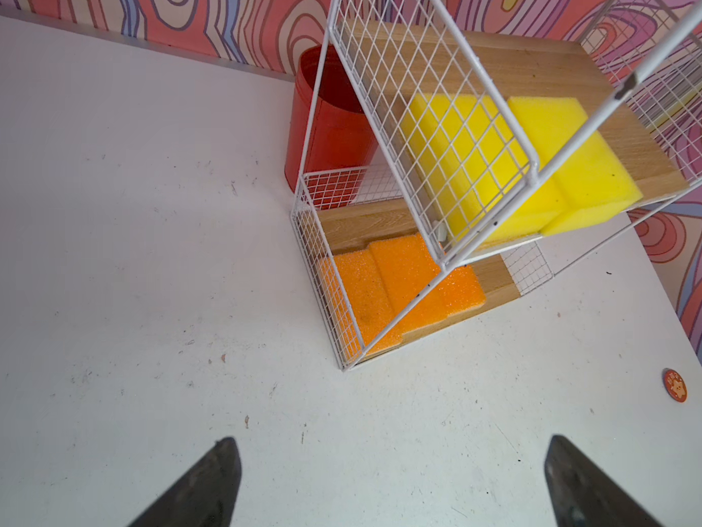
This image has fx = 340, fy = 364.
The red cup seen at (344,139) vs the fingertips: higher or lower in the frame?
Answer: Higher.
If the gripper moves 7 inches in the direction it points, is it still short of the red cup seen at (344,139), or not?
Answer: Yes.
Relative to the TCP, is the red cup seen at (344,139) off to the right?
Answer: No.
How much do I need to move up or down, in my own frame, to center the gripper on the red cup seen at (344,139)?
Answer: 1.4 inches up.
